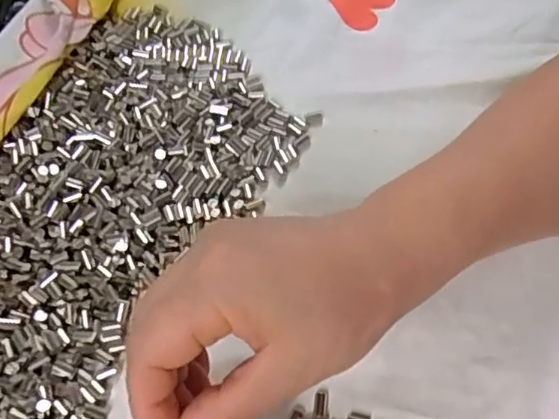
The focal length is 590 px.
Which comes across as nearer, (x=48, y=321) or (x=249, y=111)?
(x=48, y=321)

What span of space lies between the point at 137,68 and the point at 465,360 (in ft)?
0.894

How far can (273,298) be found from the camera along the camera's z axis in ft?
0.651

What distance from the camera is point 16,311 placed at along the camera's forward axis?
0.321m

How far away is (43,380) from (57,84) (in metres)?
0.183

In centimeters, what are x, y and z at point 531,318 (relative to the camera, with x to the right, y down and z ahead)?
(12.3, 5.3, 27.6)

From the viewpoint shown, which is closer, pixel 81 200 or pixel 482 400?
pixel 482 400

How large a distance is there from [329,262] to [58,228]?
192mm

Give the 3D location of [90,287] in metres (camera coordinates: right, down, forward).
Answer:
(-0.100, 0.041, 0.326)

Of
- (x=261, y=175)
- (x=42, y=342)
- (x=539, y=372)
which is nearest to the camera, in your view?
(x=539, y=372)

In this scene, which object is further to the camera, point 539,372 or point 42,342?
point 42,342

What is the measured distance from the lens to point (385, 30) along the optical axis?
15.09 inches

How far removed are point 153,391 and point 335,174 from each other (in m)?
0.178

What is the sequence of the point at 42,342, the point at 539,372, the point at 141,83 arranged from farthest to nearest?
the point at 141,83
the point at 42,342
the point at 539,372

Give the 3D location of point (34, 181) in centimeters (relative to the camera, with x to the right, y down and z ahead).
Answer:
(-13.7, -1.7, 34.8)

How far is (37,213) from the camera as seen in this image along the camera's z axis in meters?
0.341

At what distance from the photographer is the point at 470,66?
0.352 metres

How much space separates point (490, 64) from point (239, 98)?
0.523ft

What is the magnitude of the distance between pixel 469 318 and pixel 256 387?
0.128 metres

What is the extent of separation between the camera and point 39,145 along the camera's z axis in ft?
1.177

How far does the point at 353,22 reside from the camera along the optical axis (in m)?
0.394

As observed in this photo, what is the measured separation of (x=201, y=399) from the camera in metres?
0.211

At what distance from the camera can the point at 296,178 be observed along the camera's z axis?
0.345 metres
